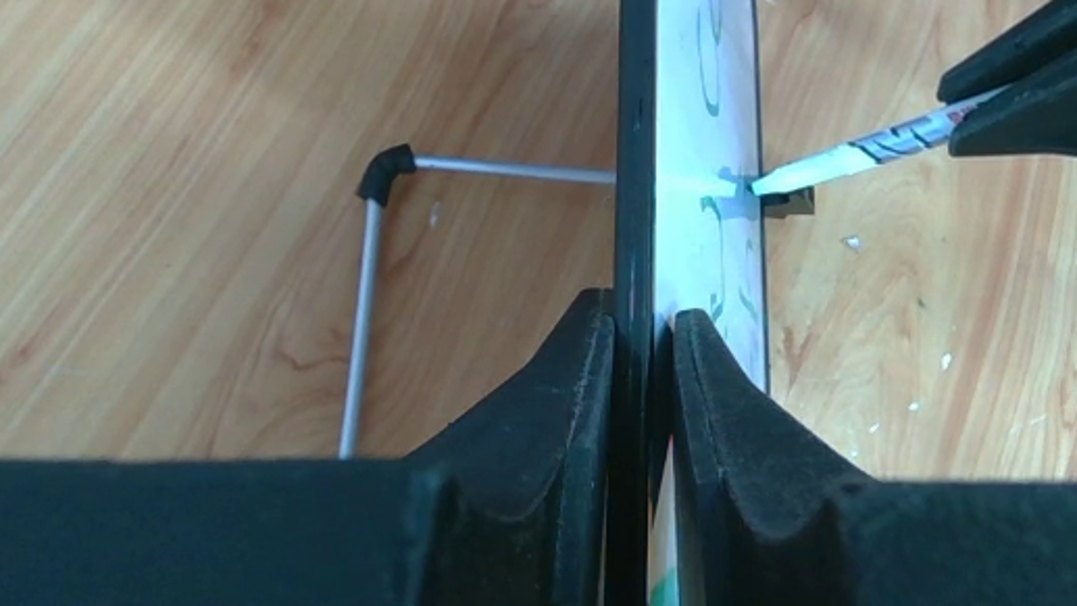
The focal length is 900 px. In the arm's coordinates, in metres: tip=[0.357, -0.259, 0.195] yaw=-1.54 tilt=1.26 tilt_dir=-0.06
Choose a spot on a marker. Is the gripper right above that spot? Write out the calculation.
Marker: at (921, 134)
Spot straight below the gripper: (642, 318)
Offset right in the image ~ 0.095 m
Offset up in the image ~ 0.077 m
Image right, in the arm's axes = (cos(yaw), sin(yaw)) = (cos(-1.54), sin(-1.54)) = (0.031, -1.000)
Image up, in the arm's axes = (-sin(yaw), cos(yaw)) = (1.000, 0.031)
Move = offset right * image right + offset up * image up = 0.095 * (0.031, -1.000) + 0.077 * (1.000, 0.031) = (0.080, -0.093) m
Target = tip + move = (0.357, -0.259) + (0.080, -0.093) = (0.437, -0.352) m
Length of the move = sqrt(0.080**2 + (-0.093)**2) = 0.123 m
Lined up (within 0.02 m)? 0.123 >= 0.02, so no
